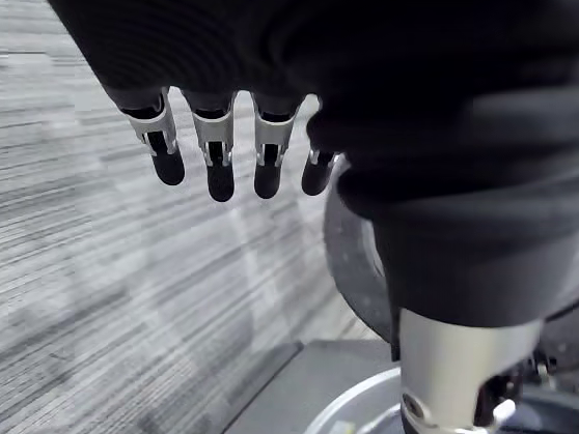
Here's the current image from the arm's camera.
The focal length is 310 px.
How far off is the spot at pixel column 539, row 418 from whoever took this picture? 37.4 cm
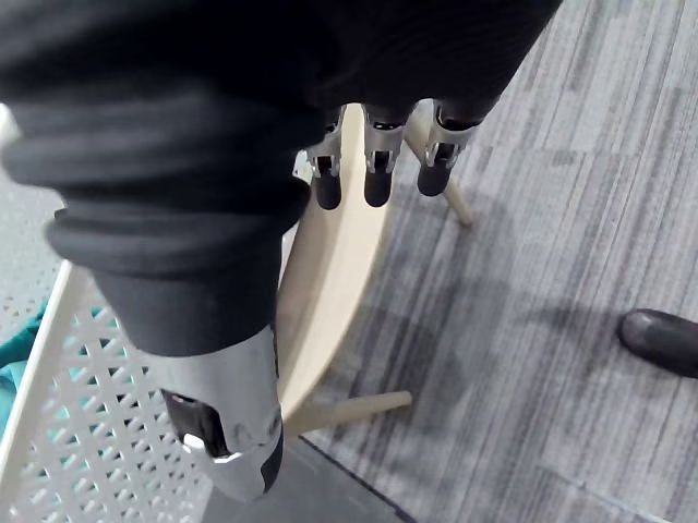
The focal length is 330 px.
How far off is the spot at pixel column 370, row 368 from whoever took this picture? 64.6 cm
